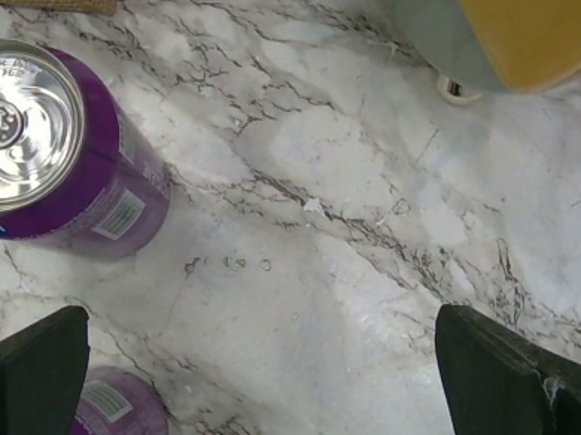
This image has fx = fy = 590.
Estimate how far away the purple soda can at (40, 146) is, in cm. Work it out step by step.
Real span ≈ 5.9 cm
Edge pixels: (22, 239), (59, 50)
Span in the image = √((59 − 22)² + (239 − 50)²) = 193 px
Distance from the camera = focal length × real span / span in the image = 590 × 5.9 / 193 = 18.0 cm
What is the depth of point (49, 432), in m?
0.122
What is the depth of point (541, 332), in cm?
28.4
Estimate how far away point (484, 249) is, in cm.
28.8
